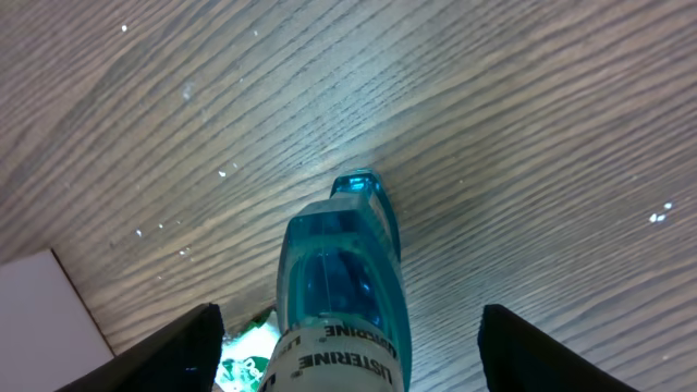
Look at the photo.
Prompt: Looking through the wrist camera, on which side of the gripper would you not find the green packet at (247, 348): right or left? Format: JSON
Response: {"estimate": "right"}

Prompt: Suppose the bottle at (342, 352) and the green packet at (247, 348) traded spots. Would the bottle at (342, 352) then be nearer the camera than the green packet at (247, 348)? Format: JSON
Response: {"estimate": "no"}

